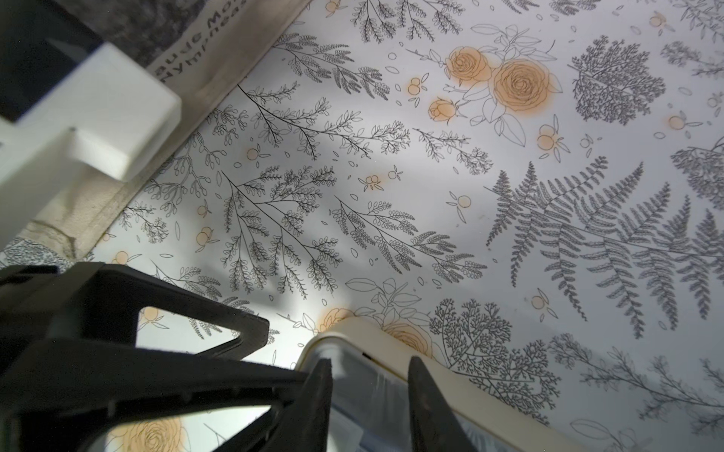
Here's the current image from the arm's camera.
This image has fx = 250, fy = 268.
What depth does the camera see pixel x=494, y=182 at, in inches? About 6.9 in.
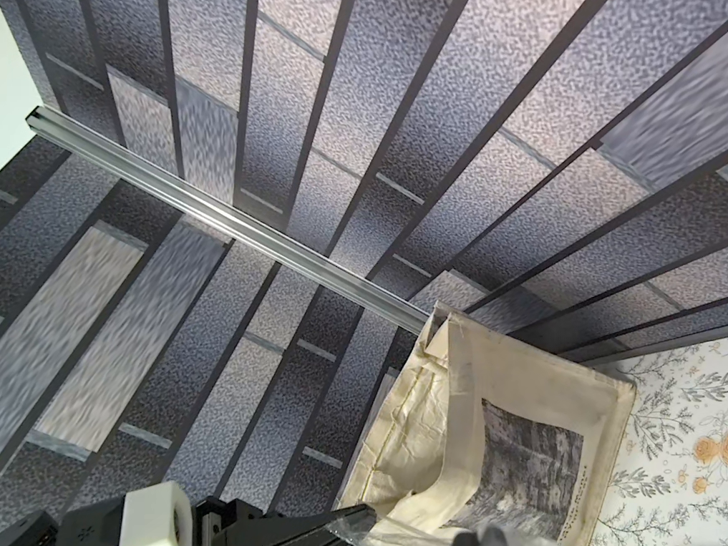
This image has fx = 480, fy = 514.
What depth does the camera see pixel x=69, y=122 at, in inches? About 34.8 in.
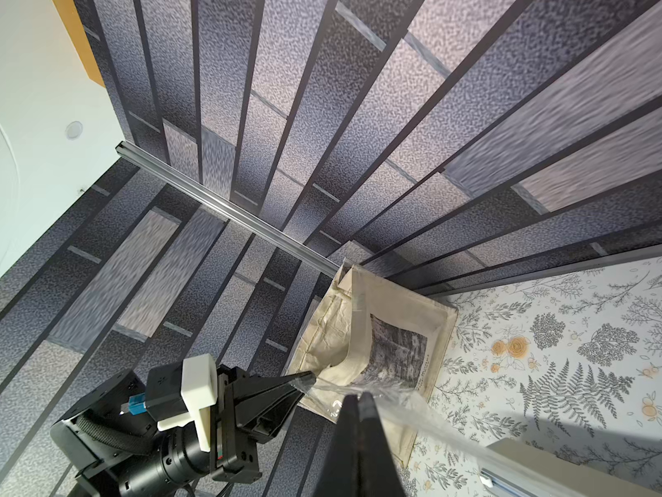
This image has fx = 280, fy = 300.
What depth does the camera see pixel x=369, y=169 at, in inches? About 21.1 in.
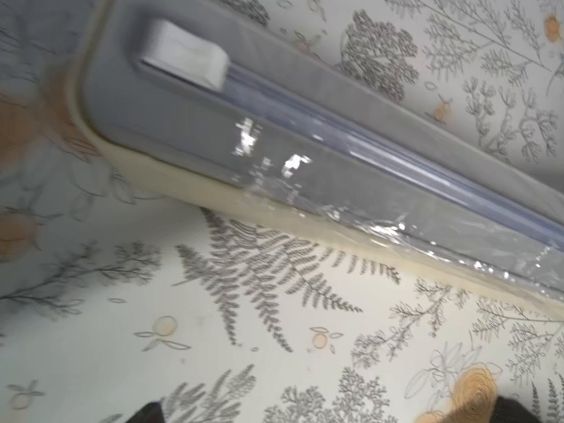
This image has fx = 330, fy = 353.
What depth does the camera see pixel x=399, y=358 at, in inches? About 7.1 in.
